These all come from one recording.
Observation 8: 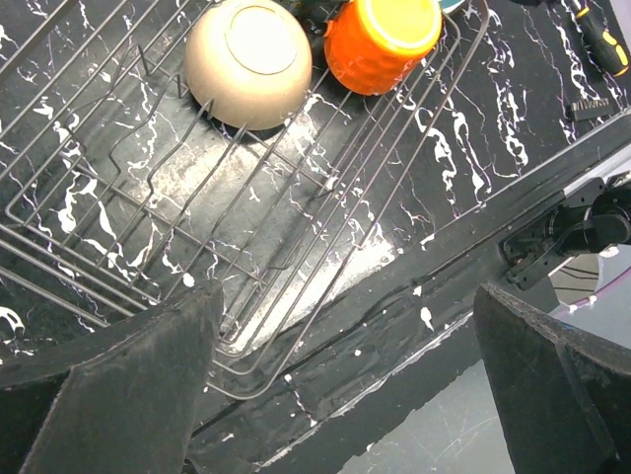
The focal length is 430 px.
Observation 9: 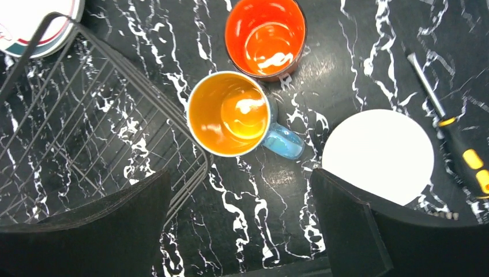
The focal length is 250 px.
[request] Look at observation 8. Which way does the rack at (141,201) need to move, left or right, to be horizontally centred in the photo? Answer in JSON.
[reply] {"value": "right"}
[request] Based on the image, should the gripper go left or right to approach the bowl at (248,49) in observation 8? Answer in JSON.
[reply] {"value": "left"}
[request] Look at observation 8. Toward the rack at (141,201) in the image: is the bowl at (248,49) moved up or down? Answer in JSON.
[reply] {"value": "down"}
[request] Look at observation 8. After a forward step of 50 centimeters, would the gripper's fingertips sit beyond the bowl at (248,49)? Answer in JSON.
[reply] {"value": true}
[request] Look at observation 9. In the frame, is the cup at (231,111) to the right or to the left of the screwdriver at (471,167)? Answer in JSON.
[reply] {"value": "left"}
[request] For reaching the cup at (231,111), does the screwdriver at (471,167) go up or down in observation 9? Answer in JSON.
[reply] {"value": "up"}
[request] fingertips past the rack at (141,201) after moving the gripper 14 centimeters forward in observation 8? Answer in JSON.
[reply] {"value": false}
